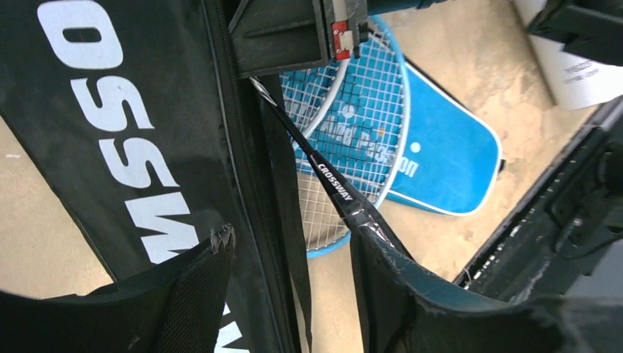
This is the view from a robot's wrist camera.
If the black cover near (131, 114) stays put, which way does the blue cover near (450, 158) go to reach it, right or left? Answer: Left
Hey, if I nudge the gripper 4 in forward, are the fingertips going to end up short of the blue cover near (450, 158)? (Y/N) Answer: Y
